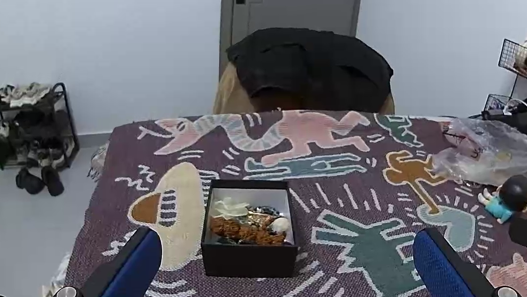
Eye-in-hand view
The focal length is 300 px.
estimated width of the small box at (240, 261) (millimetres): 107
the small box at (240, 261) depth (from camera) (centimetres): 31.0
